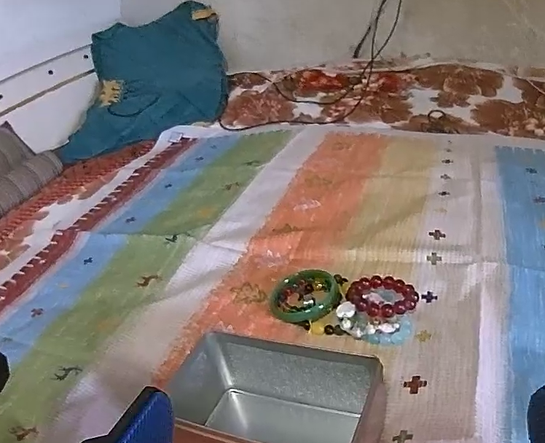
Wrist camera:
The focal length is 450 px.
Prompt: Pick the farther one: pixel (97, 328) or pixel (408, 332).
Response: pixel (97, 328)

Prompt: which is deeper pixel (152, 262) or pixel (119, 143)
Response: pixel (119, 143)

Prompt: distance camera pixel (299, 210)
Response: 24.4 in

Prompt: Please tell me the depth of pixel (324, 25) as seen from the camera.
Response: 44.1 in

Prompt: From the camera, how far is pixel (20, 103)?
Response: 41.4 in

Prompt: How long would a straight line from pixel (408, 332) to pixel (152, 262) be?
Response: 13.0 in

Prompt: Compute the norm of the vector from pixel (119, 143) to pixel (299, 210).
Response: 23.3 in

